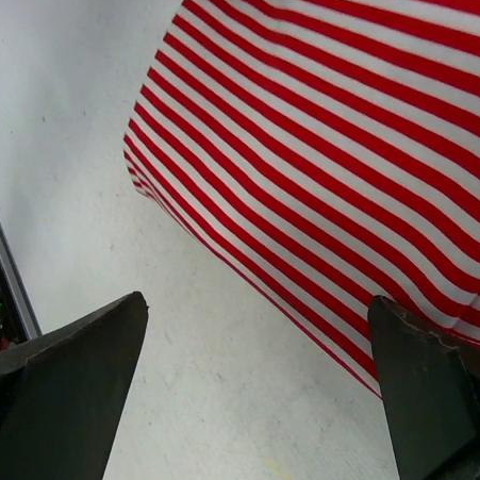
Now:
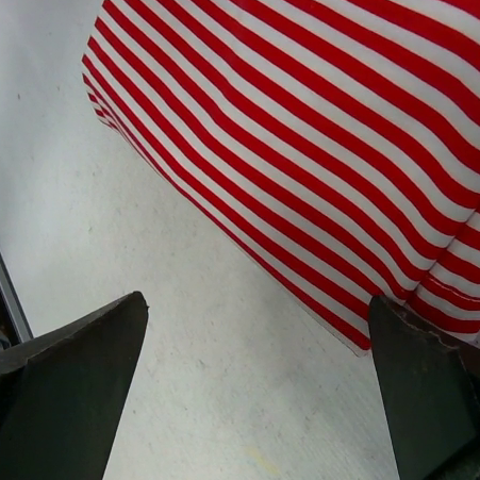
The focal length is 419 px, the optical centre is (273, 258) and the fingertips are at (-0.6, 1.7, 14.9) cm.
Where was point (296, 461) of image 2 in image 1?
[311, 470]
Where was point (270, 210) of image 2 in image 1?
[289, 235]
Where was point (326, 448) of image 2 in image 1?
[340, 458]
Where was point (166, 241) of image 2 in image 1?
[188, 260]
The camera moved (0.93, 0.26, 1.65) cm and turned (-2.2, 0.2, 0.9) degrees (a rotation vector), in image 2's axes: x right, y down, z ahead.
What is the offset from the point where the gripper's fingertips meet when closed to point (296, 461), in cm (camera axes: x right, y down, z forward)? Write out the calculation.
Same point in image 1: (311, 470)
Lens distortion: small
Corrected for the turn = (311, 470) rotated by (2.2, -0.2, -0.9) degrees = (312, 450)
Parallax in x = 312 - 296 = 16 px
Pixels from centre = 312 - 273 = 39 px
Depth = (focal length × move right - pixels from centre × move ahead) / parallax = (419 × 0.93 - 39 × 1.65) / 16 = (389.67 - 64.35) / 16 = 325.32 / 16 = 20.3 cm
Right of the camera = (x - centre x) × depth / focal length = (296 - 273) × 20.3 / 419 = 1.1 cm
Down from the camera = (y - centre y) × depth / focal length = (461 - 258) × 20.3 / 419 = 9.8 cm
From the fingertips = (right, down, depth) - fingertips = (1.1, 9.8, 20.3) - (-0.6, 1.7, 14.9) = (1.7, 8.1, 5.4) cm
Between the fingers? no
